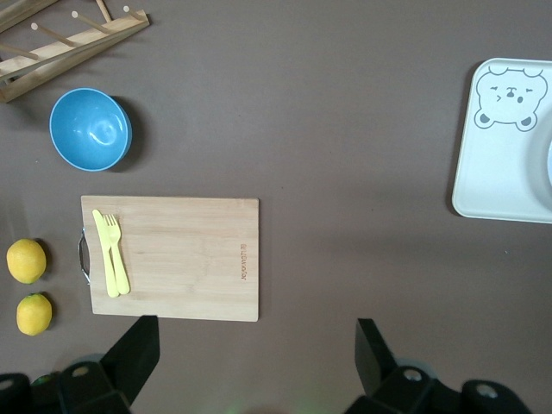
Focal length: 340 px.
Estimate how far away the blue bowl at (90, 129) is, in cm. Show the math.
Physical size ~ 13.0 cm
Opposite edges: (62, 157), (116, 102)
Size in the image = sqrt((116 - 62)**2 + (157 - 102)**2) = 77 px
Distance = focal length * physical size / size in the image = 340 * 13.0 / 77 = 57.4 cm
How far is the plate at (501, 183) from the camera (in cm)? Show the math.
Physical size ~ 26.9 cm
Opposite edges: (501, 219), (512, 59)
Size in the image = sqrt((512 - 501)**2 + (219 - 59)**2) = 160 px
Distance = focal length * physical size / size in the image = 340 * 26.9 / 160 = 57.2 cm
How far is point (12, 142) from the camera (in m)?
0.610
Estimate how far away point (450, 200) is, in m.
0.593
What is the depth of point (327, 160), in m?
0.591
